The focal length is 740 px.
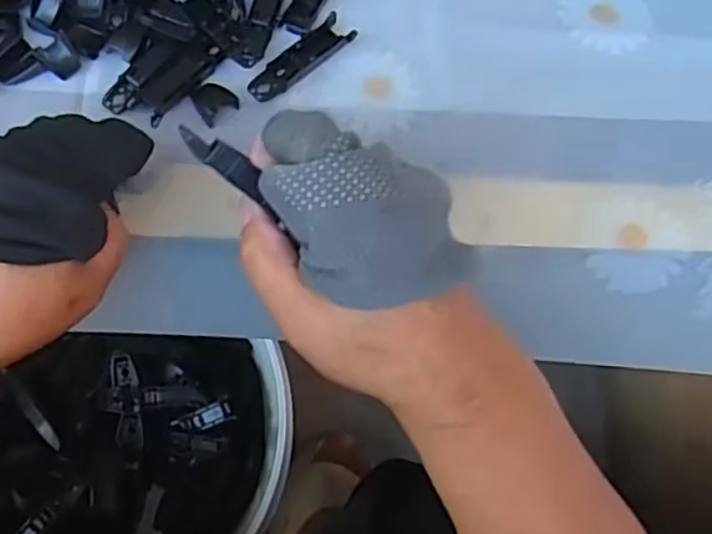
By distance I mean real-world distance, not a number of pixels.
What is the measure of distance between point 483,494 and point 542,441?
3.1 centimetres

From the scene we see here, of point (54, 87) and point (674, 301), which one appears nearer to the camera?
point (54, 87)

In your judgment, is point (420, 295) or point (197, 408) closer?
point (420, 295)

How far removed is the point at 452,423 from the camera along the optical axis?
288mm

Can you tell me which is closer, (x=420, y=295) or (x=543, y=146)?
(x=420, y=295)

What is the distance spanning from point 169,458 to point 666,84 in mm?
378

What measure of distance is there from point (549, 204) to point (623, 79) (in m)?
0.084

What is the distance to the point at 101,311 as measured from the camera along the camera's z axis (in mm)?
342

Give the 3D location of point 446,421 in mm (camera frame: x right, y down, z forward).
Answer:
(29, 55, 288)

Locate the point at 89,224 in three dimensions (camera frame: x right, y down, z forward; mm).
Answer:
(-105, -16, 274)

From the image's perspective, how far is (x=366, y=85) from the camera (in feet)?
1.264

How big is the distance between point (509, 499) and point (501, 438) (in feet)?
0.069

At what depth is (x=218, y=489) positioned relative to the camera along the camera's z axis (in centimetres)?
52.0

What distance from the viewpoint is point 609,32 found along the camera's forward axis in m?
0.429

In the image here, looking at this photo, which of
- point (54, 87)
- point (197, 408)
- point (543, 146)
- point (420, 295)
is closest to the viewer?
point (420, 295)

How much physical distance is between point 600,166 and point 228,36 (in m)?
0.197

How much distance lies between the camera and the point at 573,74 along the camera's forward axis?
41.4 centimetres

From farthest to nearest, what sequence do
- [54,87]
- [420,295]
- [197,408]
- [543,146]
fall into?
[197,408]
[543,146]
[54,87]
[420,295]

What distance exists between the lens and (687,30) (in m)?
0.436

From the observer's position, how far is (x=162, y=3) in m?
0.361

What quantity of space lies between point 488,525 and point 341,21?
0.817 ft

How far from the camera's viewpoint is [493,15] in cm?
41.9

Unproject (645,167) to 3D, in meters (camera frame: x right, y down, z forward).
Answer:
(0.137, -0.051, 0.403)
